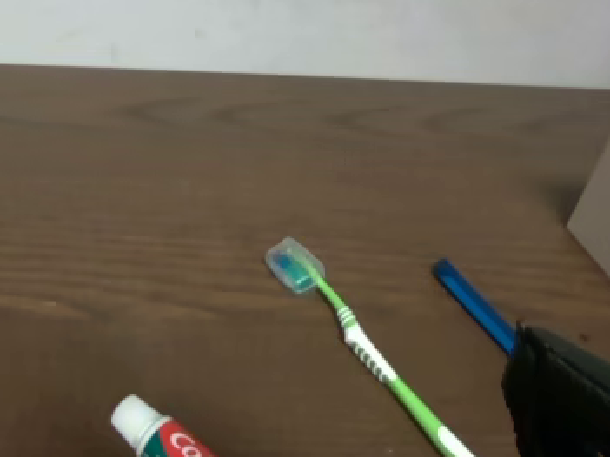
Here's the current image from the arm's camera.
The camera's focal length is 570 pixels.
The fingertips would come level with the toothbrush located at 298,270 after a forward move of 21 cm.
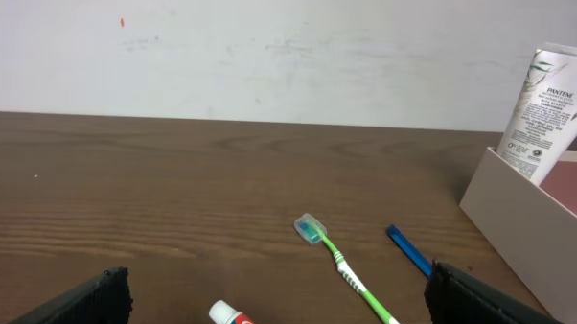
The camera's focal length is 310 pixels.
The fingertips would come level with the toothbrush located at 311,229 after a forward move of 21 cm.
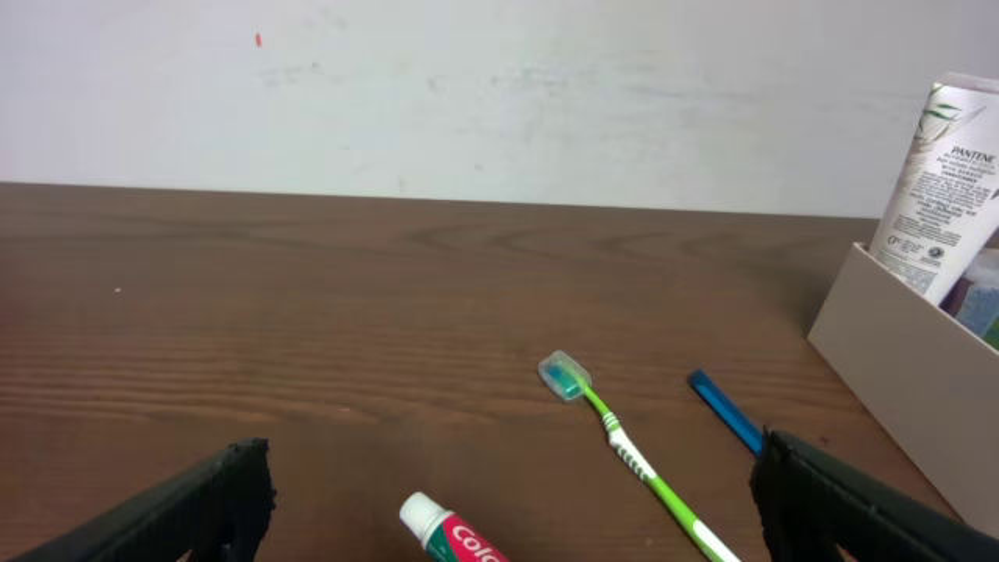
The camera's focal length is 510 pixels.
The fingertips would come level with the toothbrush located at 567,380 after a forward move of 21 cm.
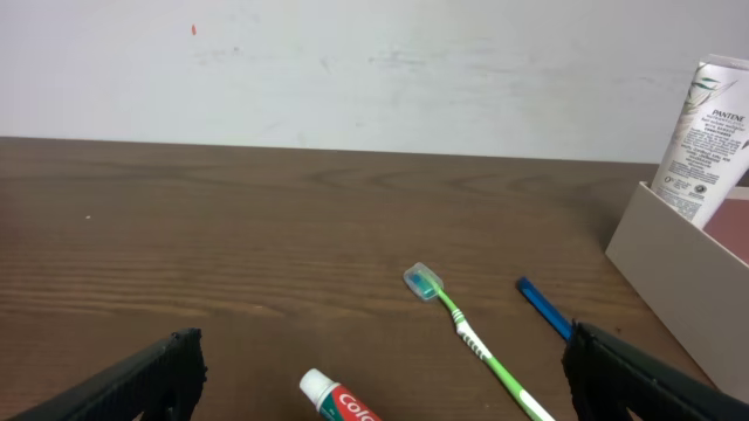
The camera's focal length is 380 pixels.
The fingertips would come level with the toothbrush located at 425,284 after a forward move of 21 cm.
